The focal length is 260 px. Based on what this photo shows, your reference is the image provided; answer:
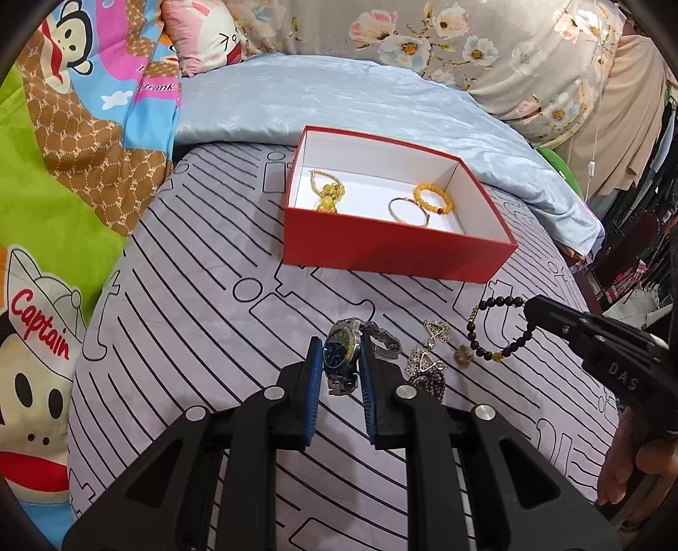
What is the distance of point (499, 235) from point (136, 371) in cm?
36.8

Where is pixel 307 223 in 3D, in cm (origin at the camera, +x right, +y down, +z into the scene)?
(-2.5, -4.0, 19.6)

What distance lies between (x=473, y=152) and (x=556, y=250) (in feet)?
0.854

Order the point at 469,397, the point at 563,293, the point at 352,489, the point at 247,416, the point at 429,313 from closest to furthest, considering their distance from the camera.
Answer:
the point at 247,416
the point at 352,489
the point at 469,397
the point at 429,313
the point at 563,293

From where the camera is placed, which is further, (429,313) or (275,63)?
(275,63)

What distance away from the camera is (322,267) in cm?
24.1

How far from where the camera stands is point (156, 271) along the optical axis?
0.199m

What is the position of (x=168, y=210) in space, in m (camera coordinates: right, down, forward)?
(-0.196, -0.074, 0.246)

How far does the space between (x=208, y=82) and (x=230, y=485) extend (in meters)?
0.761

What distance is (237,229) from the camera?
0.815 ft

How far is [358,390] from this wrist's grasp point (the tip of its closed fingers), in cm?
7.0

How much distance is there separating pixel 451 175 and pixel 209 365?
388 millimetres

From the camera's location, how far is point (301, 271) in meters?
0.235

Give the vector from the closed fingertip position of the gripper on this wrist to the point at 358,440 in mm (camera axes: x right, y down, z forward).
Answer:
(14, 82, 27)

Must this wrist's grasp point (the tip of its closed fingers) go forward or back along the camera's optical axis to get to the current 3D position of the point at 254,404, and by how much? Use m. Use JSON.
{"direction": "back", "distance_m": 0.063}

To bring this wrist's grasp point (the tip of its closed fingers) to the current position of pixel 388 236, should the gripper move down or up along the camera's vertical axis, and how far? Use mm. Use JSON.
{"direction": "up", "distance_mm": 66}

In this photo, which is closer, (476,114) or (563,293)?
(563,293)

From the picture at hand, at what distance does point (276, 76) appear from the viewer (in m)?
0.545

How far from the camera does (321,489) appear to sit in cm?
13.1

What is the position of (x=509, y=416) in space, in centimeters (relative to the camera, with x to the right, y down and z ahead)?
(16.0, 13.2, 17.8)

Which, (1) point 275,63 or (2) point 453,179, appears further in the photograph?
(1) point 275,63

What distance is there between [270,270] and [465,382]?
0.201m

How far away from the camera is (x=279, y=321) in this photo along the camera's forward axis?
0.201 metres

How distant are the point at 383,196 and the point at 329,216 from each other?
0.540ft

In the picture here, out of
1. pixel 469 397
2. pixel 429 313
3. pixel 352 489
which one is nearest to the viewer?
pixel 352 489

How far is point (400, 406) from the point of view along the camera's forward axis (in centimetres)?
7.0

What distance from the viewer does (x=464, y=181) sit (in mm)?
318
